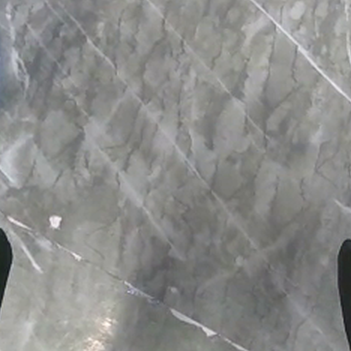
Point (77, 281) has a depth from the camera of 25.9 cm.
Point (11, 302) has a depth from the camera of 25.8 cm.
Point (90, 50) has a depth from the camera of 28.2 cm.
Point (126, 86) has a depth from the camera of 27.8 cm.
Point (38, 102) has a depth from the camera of 27.8 cm.
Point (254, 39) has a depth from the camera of 27.9 cm.
